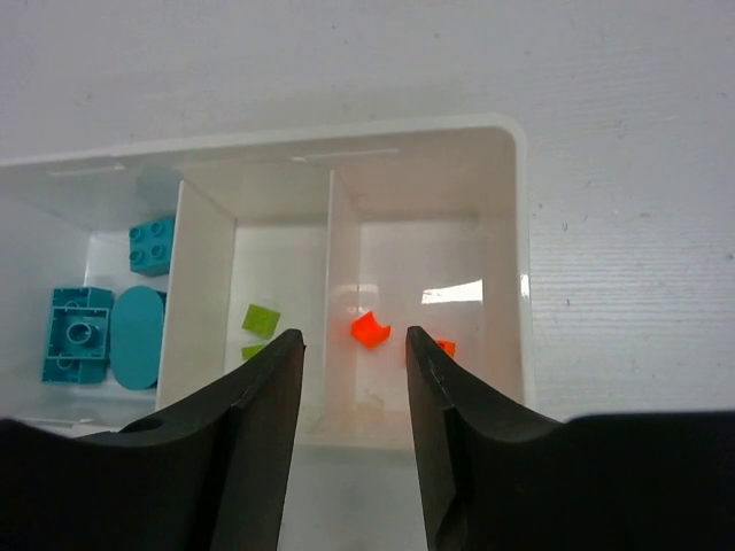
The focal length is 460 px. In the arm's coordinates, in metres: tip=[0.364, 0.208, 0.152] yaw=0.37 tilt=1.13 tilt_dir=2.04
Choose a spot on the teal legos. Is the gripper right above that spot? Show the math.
Teal legos: at (80, 332)
Where the gripper would land: (409, 362)
Error right in the image ≈ -0.200 m
Error up in the image ≈ 0.021 m
Image right, in the arm's axes = (cos(yaw), sin(yaw)) = (cos(0.37), sin(0.37)) = (0.932, 0.362)
Image up, in the arm's axes = (-sin(yaw), cos(yaw)) = (-0.362, 0.932)
Move = error right * image right + error up * image up = -0.200 * (0.932, 0.362) + 0.021 * (-0.362, 0.932) = (-0.194, -0.053) m
Goal = tip + move = (0.364, 0.208) + (-0.194, -0.053) = (0.170, 0.155) m
Distance to move = sqrt((-0.194)^2 + (-0.053)^2) = 0.201 m
Lined up (within 0.02 m)? 0.201 >= 0.02, so no
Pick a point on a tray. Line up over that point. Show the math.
Tray: at (345, 144)
Where the gripper would land: (409, 362)
Error right in the image ≈ -0.012 m
Error up in the image ≈ 0.090 m
Image right, in the arm's axes = (cos(yaw), sin(yaw)) = (cos(0.37), sin(0.37)) = (0.932, 0.362)
Image up, in the arm's axes = (-sin(yaw), cos(yaw)) = (-0.362, 0.932)
Move = error right * image right + error up * image up = -0.012 * (0.932, 0.362) + 0.090 * (-0.362, 0.932) = (-0.044, 0.080) m
Goal = tip + move = (0.364, 0.208) + (-0.044, 0.080) = (0.320, 0.288) m
Distance to move = sqrt((-0.044)^2 + 0.080^2) = 0.091 m
Already lined up (within 0.02 m)? 0.091 >= 0.02, so no
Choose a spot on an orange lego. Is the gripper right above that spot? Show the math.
Orange lego: at (369, 328)
Where the gripper would land: (409, 362)
Error right in the image ≈ -0.022 m
Error up in the image ≈ 0.019 m
Image right, in the arm's axes = (cos(yaw), sin(yaw)) = (cos(0.37), sin(0.37)) = (0.932, 0.362)
Image up, in the arm's axes = (-sin(yaw), cos(yaw)) = (-0.362, 0.932)
Move = error right * image right + error up * image up = -0.022 * (0.932, 0.362) + 0.019 * (-0.362, 0.932) = (-0.027, 0.010) m
Goal = tip + move = (0.364, 0.208) + (-0.027, 0.010) = (0.337, 0.218) m
Distance to move = sqrt((-0.027)^2 + 0.010^2) = 0.029 m
Lined up (within 0.02 m)? 0.029 >= 0.02, so no
